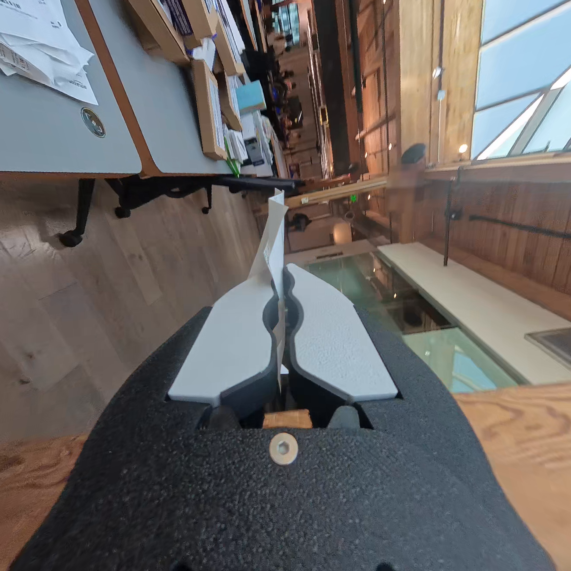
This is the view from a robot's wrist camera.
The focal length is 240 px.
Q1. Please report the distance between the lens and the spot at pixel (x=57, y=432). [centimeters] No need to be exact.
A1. 86 centimeters

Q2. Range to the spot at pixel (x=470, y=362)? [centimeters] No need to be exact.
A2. 205 centimeters

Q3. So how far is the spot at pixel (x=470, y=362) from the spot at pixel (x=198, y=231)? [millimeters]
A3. 2657 millimeters

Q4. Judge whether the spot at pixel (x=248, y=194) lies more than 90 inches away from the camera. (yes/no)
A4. yes

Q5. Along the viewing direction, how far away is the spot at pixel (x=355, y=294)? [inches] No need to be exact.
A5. 142 inches

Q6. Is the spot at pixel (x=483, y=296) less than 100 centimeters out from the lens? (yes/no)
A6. no

